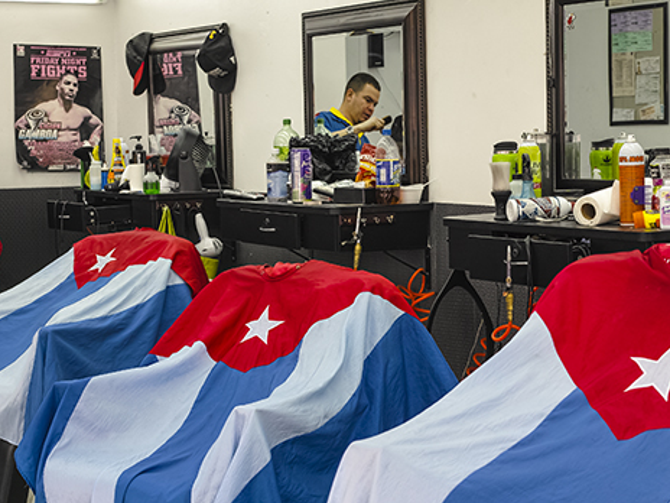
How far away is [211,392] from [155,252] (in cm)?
95

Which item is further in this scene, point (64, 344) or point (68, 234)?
point (68, 234)

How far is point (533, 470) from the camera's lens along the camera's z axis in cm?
212

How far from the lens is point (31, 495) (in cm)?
357

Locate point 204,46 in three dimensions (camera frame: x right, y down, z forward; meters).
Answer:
(-0.63, -0.98, 5.52)

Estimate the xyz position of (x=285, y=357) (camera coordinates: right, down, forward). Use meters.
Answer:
(-0.13, 0.27, 2.89)

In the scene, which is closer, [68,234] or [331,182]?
[331,182]

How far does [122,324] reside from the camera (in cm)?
357

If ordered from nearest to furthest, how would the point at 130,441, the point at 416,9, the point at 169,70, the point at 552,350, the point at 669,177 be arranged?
the point at 552,350
the point at 130,441
the point at 669,177
the point at 416,9
the point at 169,70

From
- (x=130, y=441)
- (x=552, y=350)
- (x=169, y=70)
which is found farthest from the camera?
(x=169, y=70)

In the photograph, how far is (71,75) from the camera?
6.50 metres

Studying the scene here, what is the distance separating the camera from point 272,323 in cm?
297

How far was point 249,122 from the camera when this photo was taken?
5.48 m

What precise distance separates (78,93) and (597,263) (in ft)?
15.2

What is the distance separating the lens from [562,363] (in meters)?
2.36

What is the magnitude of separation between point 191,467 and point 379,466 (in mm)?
690

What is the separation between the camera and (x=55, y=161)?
6501 mm

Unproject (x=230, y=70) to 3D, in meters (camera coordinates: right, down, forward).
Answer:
(-0.50, -0.86, 5.48)

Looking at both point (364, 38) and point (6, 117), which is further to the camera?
point (6, 117)

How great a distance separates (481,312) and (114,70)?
3263mm

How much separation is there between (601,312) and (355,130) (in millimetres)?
2488

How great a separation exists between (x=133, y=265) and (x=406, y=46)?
4.81 ft

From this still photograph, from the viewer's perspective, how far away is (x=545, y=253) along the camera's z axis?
3.41 meters
